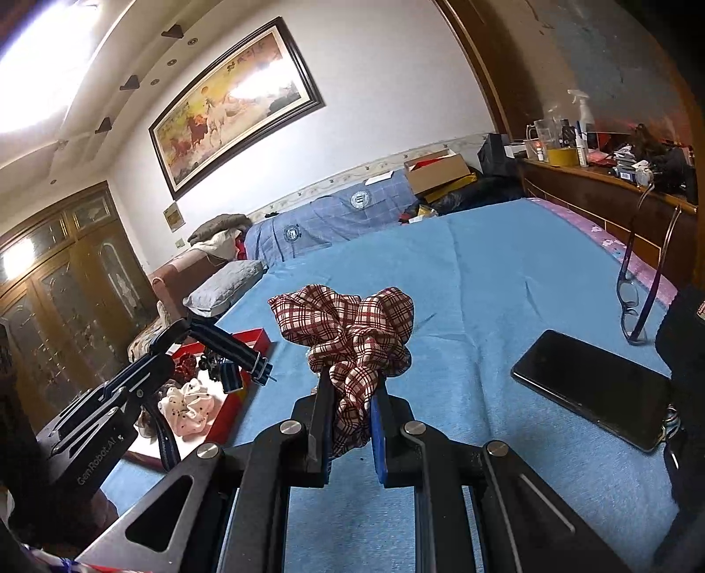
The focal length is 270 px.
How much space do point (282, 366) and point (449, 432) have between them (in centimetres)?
25.4

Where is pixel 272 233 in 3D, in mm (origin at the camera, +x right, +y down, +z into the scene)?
(-563, -537, 1982)

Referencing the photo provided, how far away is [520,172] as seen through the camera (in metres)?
1.08

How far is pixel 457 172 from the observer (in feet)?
3.93

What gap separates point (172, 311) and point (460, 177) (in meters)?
2.01

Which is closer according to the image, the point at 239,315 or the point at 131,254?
the point at 239,315

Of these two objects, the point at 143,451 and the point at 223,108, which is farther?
the point at 223,108

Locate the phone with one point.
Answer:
(591, 388)

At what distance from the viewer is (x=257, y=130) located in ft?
5.89

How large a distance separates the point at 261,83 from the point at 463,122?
5.170 feet

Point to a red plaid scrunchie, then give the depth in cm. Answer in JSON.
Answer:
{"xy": [348, 331], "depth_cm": 12.7}

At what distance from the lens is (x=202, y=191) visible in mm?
2228

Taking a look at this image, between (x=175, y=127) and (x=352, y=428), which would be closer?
(x=352, y=428)

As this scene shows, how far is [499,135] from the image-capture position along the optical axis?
112.0cm

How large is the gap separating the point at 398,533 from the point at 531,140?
1115mm

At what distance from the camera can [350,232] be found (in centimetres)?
172.9

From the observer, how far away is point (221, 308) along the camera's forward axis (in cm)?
165.3

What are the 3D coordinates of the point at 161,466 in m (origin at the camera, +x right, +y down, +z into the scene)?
(-0.242, 0.211, 0.243)

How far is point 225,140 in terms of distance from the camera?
6.226 ft
